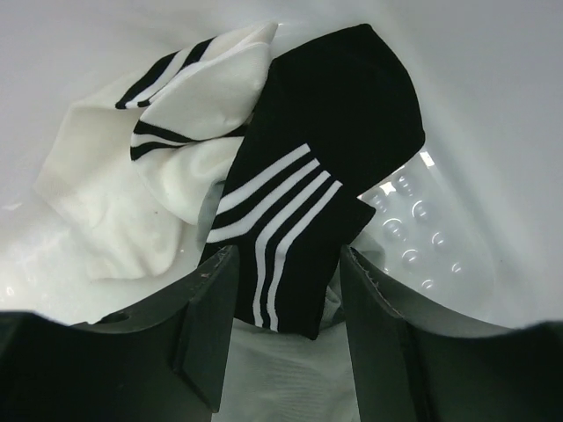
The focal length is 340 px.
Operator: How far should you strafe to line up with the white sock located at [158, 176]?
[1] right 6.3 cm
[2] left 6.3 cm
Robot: 2
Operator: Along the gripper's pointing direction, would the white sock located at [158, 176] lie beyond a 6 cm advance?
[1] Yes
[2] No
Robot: 2
